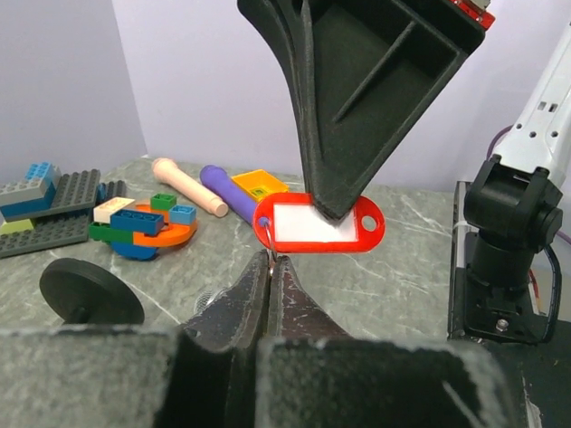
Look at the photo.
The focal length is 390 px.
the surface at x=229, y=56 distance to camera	76.6 cm
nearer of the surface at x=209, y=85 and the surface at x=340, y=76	The surface at x=340, y=76
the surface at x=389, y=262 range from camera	52.1 cm
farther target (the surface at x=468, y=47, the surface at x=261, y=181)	The surface at x=261, y=181
